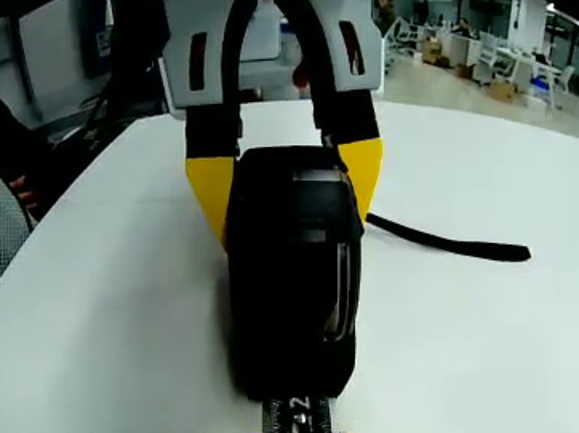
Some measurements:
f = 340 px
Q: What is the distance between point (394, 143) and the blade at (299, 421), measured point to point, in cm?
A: 31.3
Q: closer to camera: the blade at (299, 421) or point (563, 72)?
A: blade at (299, 421)
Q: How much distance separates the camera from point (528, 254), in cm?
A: 20.0
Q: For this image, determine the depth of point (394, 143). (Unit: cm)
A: 35.6
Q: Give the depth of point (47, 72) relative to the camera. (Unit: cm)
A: 188.2
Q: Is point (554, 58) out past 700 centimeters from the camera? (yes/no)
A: no
